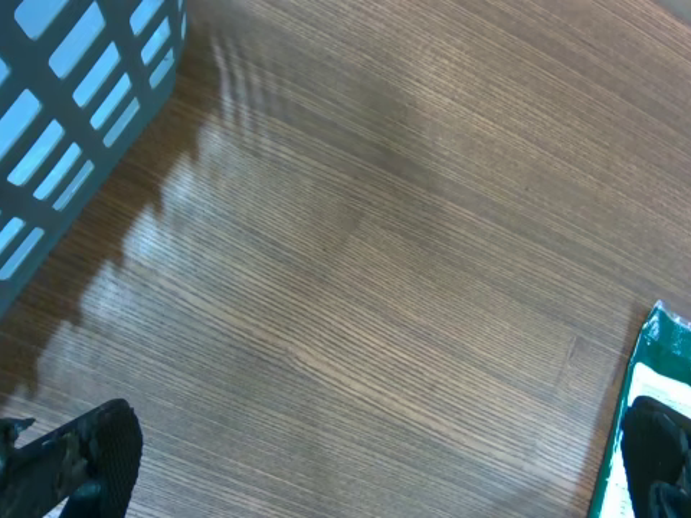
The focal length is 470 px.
Prompt: Range to the spot at (30, 305)? Tell me briefly.
Response: 25.5 cm or so.

Prompt: Find out if the spot at (675, 160) is farther than 14 cm from the camera
True or false?
Response: True

Prompt: I'm trying to tell which is farther from the camera, the spot at (226, 489) or the spot at (615, 143). Tell me briefly.
Response: Probably the spot at (615, 143).

